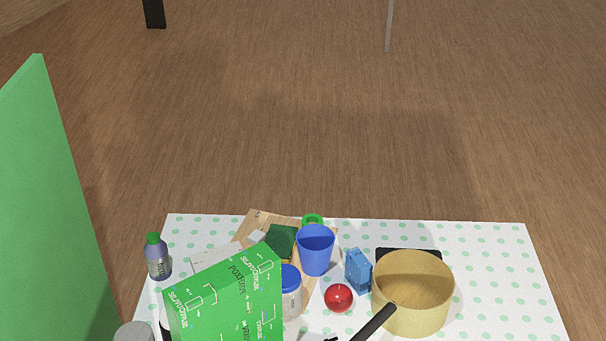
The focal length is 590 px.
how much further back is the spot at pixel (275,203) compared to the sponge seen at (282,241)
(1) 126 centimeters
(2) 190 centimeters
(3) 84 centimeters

1

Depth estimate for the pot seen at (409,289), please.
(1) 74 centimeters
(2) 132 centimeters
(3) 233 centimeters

2

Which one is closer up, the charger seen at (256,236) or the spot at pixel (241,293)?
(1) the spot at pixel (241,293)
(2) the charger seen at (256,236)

1

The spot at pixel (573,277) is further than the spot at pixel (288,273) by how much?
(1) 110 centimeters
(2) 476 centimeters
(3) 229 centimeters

1

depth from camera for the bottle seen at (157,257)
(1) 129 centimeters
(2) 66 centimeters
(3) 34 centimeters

1

